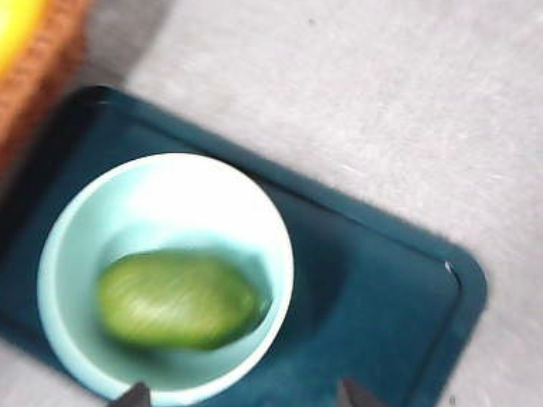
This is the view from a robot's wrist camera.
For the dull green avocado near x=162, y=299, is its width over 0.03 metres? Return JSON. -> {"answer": true}
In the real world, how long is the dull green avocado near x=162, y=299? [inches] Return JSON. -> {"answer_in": 3.2}
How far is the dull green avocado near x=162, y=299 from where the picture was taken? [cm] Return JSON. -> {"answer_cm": 30.2}
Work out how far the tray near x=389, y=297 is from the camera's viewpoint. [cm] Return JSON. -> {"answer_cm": 33.8}
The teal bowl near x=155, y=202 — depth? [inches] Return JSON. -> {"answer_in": 13.4}
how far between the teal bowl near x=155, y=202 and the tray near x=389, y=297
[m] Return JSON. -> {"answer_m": 0.134}
